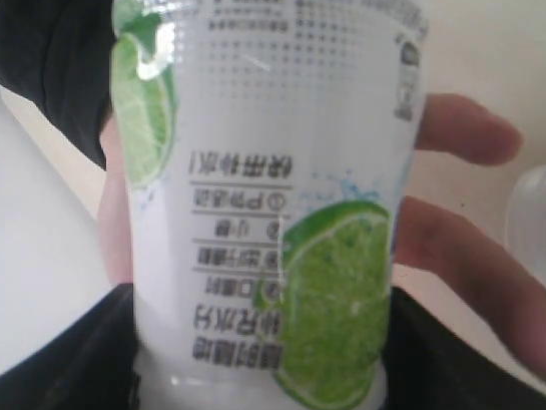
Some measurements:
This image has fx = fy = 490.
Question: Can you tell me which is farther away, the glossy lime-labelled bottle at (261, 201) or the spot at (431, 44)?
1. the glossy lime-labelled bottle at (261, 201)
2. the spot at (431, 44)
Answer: 2

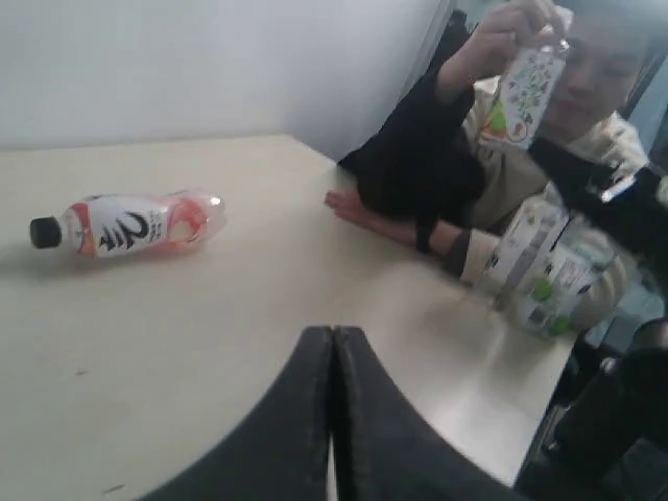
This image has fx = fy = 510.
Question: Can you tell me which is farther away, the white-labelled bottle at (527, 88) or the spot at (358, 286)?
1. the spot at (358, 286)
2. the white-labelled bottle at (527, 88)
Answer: 1

